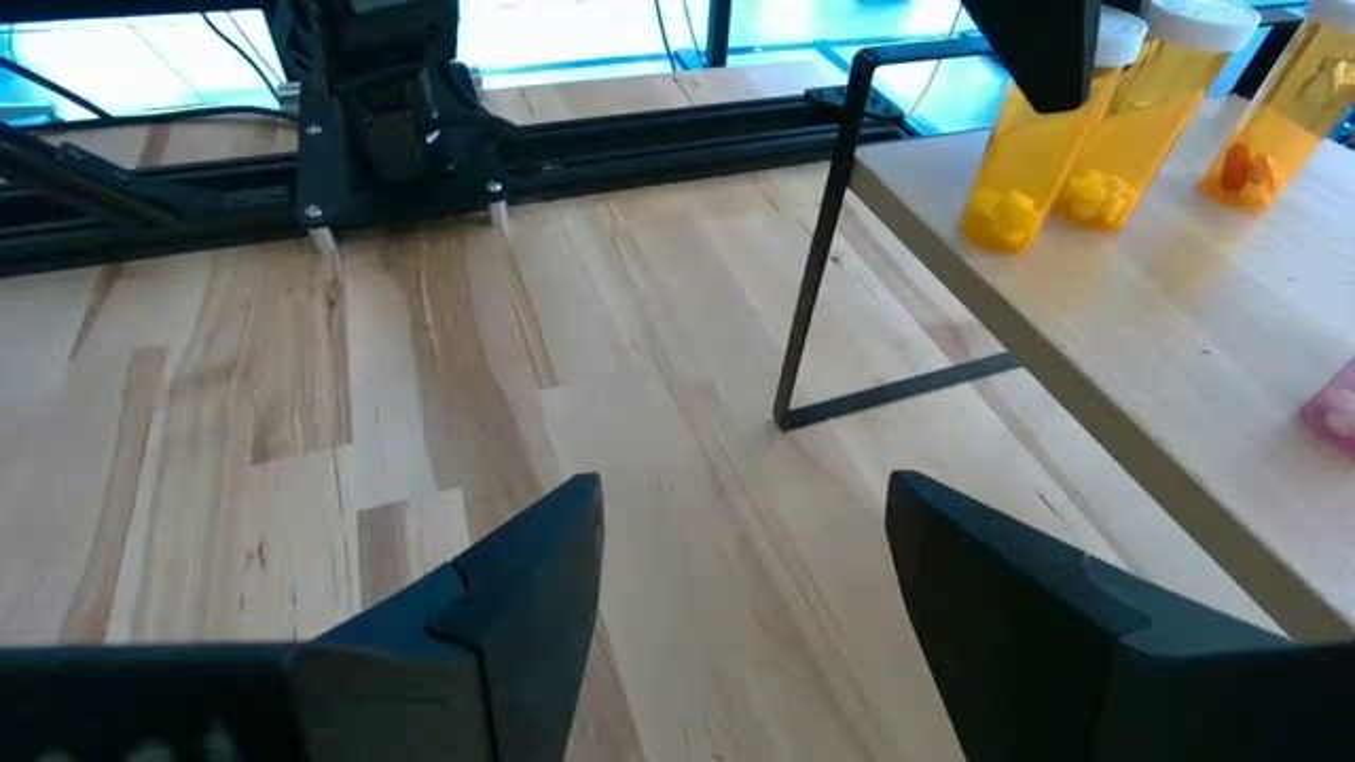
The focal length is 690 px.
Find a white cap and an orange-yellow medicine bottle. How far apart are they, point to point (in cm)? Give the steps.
White cap: pixel (1116, 32), depth ≈ 16.1 cm
Orange-yellow medicine bottle: pixel (1038, 138), depth ≈ 18.0 cm
Gap in the image plane ≈ 2.1 cm
Depth gap = 18.0 - 16.1 = 1.9 cm
Straight-line distance = √(gap in the image plane² + depth gap²) = √(2.1² + 1.9²) = 2.8 cm
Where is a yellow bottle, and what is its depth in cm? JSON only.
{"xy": [1301, 104], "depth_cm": 20.8}
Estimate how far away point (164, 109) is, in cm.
51.9
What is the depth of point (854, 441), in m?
0.340
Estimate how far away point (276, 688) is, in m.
0.035
